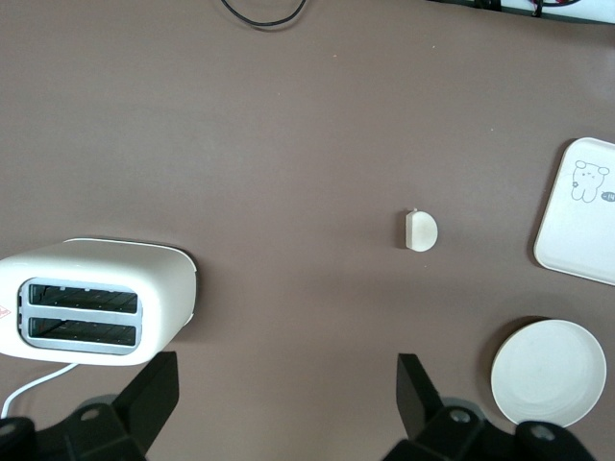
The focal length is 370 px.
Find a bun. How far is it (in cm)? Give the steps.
Location: (420, 230)
Edge pixels: (420, 211), (420, 252)
Span in the image = 252 - 211 = 41 px
Physical span ~ 6.3 cm
Distance from the camera = focal length * physical span / span in the image = 370 * 6.3 / 41 = 56.9 cm
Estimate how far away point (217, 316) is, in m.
0.613
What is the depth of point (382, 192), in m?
0.603
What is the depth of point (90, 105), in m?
0.567
